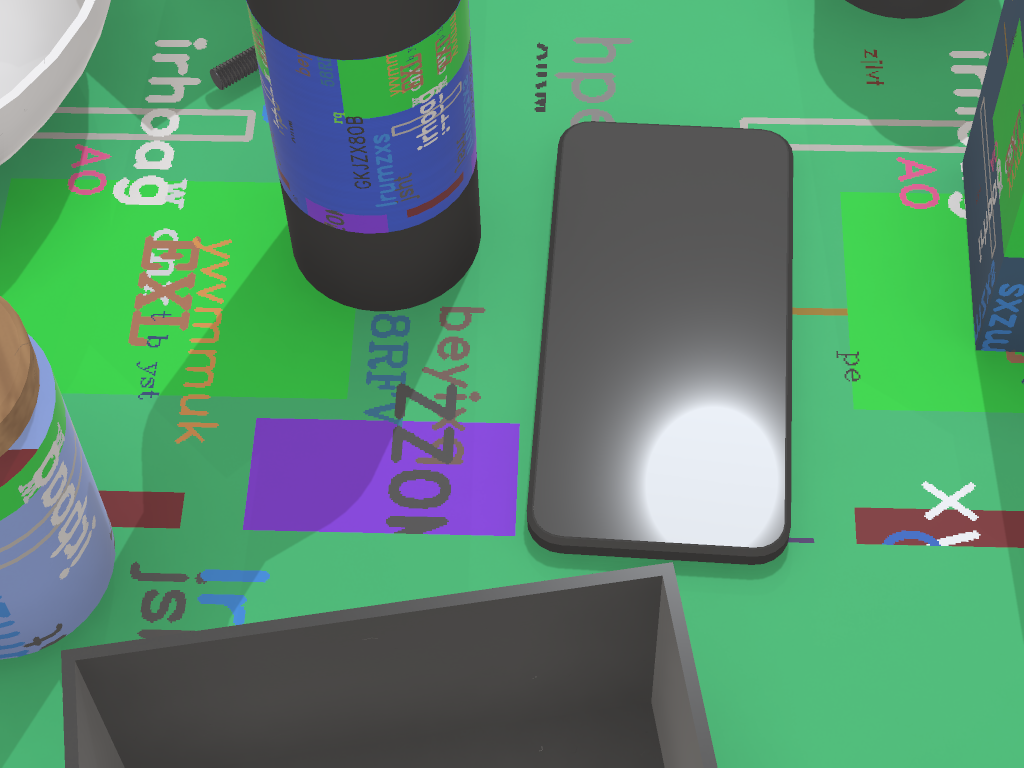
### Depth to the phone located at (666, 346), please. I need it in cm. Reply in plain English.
Maybe 61 centimeters.

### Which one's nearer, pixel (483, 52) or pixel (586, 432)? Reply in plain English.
Pixel (586, 432) is closer.

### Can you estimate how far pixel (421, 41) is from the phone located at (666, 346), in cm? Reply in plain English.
Best guess: 13 centimeters.

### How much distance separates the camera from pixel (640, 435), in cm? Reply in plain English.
Around 60 centimeters.

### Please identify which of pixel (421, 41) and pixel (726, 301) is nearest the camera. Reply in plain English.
Pixel (421, 41) is nearer the lens.

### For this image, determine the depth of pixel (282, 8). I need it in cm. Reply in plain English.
I'd say 53 centimeters.

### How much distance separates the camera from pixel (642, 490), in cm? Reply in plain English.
That's 59 centimeters.

